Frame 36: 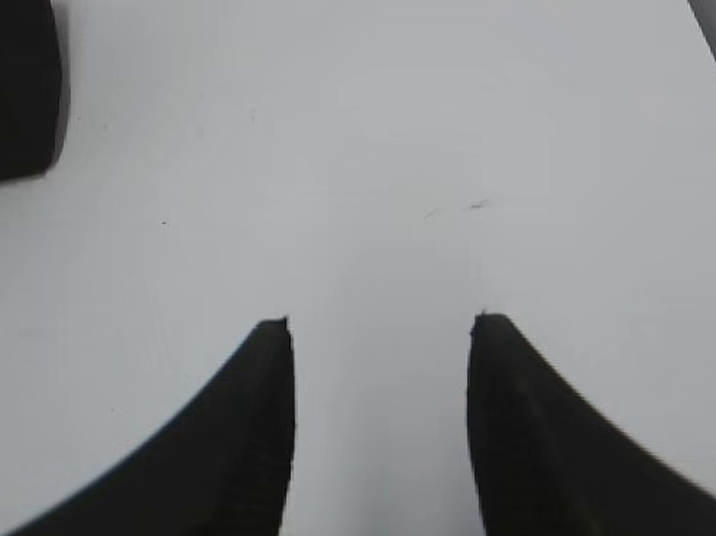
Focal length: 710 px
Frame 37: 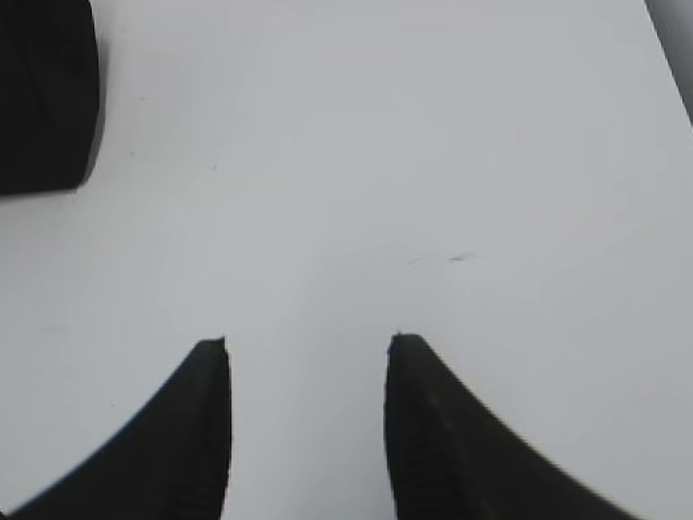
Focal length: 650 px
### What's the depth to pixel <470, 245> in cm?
37.7

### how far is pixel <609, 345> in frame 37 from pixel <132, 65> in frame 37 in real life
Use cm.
36.1

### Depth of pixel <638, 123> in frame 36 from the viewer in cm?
38.5

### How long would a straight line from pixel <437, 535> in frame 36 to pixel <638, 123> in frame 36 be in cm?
24.2

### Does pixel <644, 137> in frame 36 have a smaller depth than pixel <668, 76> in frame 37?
yes

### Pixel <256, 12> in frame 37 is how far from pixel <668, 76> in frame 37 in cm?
29.4

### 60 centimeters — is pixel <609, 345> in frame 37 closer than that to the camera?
yes

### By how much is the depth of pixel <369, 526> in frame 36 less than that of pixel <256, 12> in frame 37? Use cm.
18.8

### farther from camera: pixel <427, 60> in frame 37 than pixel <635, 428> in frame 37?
yes

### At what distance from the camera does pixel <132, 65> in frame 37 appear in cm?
46.2

